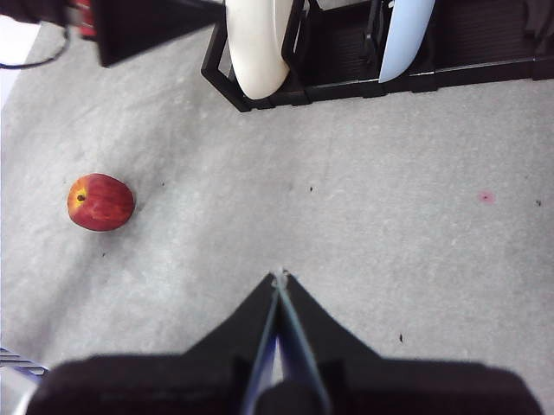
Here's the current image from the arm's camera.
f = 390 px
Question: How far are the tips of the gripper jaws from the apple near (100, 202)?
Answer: 40.5 centimeters.

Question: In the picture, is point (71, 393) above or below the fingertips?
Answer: Below.

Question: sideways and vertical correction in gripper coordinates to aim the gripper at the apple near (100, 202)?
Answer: Left 22.0 centimeters and down 9.4 centimeters.

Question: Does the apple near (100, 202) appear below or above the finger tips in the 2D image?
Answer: Above.

